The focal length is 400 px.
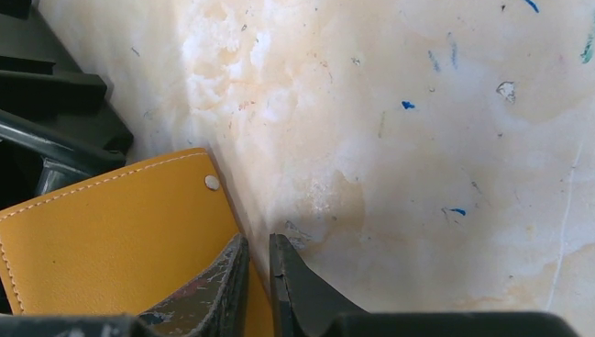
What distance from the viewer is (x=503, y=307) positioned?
0.113m

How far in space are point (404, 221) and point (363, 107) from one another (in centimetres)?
3.8

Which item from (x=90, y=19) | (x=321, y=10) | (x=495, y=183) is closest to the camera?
(x=495, y=183)

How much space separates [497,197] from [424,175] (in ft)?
0.066

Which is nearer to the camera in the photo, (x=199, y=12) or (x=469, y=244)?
(x=469, y=244)

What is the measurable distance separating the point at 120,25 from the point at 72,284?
0.414ft

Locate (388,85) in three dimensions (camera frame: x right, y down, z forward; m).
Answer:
(0.027, -0.025, 0.124)

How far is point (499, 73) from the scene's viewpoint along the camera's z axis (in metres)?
0.109

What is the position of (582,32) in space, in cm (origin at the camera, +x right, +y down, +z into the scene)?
(6.7, -3.2, 9.9)

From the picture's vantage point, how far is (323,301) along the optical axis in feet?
0.274

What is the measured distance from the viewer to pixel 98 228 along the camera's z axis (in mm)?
135

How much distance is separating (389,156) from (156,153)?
0.112 meters

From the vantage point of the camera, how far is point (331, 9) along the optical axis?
0.433 ft

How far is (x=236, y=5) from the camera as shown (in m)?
0.152

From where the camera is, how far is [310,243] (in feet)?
0.474

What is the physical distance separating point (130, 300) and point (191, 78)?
0.092m

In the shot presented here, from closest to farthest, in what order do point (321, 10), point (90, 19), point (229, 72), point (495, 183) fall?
point (495, 183) < point (321, 10) < point (229, 72) < point (90, 19)

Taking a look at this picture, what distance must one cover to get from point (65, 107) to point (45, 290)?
0.293ft

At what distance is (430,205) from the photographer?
121 millimetres

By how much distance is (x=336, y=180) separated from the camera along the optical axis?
137 millimetres

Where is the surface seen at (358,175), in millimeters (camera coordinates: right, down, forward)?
(20, 3, 132)

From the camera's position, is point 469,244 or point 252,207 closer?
point 469,244

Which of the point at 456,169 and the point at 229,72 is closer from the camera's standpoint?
the point at 456,169
